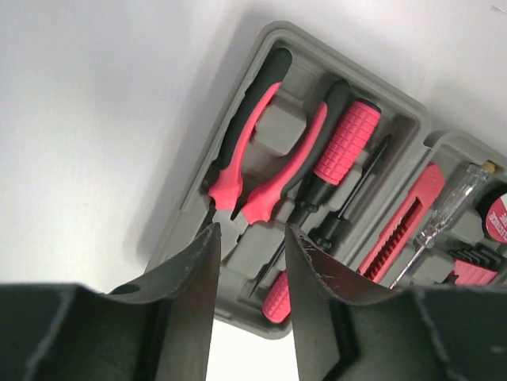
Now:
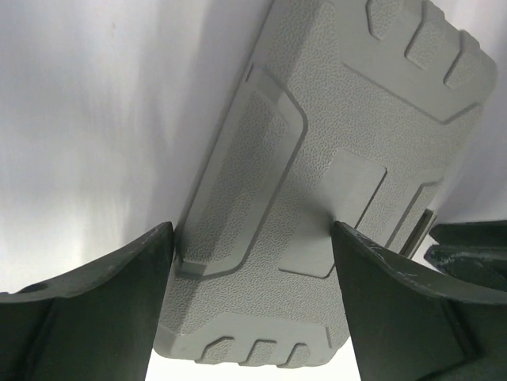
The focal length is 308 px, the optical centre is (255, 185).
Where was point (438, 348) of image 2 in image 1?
on the gripper
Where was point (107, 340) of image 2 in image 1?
on the gripper
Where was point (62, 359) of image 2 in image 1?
on the gripper
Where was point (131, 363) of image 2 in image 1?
on the gripper
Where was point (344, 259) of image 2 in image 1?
on the gripper
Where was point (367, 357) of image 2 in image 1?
on the gripper
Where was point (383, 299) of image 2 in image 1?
on the gripper
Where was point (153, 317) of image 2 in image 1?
on the gripper
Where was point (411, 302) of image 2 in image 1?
on the gripper
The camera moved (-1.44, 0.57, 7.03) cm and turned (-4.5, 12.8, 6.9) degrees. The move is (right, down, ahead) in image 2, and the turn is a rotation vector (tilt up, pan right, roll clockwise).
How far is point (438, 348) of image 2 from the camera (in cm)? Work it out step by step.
In image 1: it moves with the camera, so can't triangulate
Estimated depth ≈ 6.2 cm
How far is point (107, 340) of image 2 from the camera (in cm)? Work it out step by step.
In image 1: it moves with the camera, so can't triangulate
Estimated depth ≈ 8.0 cm
